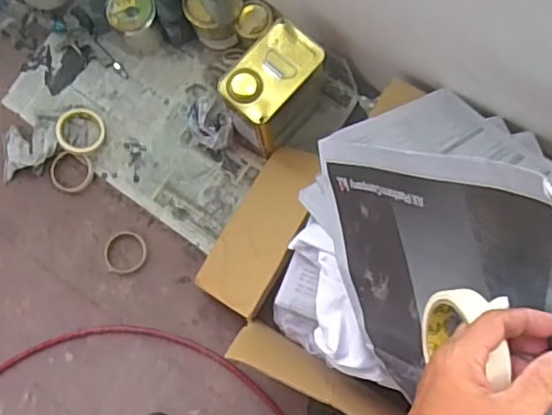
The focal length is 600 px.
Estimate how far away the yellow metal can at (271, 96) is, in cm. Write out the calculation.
Edges: (314, 41), (241, 119)
Real size ≈ 19.9 cm
Size in pixels = √((314 - 241)² + (119 - 41)²) = 107 px
Distance = focal length · real size / size in pixels = 600 · 19.9 / 107 = 111.6 cm
